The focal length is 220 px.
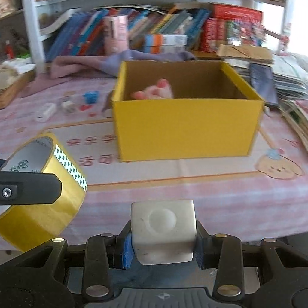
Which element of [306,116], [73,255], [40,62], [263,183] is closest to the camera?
[73,255]

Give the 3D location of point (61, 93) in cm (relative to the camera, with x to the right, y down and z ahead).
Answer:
(-29.2, -19.7, 65.3)

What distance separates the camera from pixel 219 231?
396 mm

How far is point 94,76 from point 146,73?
0.973ft

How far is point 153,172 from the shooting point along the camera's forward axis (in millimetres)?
378

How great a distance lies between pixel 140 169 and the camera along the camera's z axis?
38.4 cm

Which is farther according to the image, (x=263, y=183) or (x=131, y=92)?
(x=131, y=92)

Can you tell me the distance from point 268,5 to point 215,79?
0.75 metres

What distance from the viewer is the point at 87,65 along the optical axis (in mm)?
697

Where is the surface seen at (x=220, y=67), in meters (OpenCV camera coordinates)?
(0.158, -0.211, 0.499)

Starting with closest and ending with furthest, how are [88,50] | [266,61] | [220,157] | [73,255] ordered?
[73,255]
[220,157]
[266,61]
[88,50]

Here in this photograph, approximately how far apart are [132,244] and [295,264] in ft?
0.27

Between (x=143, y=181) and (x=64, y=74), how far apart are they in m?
0.54

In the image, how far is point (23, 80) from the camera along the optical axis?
72.0 cm

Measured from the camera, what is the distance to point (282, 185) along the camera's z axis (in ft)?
1.14

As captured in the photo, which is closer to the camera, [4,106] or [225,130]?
[225,130]

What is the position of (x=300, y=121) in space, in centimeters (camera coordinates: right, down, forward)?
(37.0, -9.1, 47.8)

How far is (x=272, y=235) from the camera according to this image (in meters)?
0.43

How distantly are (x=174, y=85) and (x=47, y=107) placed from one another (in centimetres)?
32.5

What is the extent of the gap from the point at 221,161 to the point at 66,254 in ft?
1.16

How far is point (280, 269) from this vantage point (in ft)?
0.19

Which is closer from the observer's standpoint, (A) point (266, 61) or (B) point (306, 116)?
(B) point (306, 116)

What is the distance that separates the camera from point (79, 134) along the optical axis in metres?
0.47
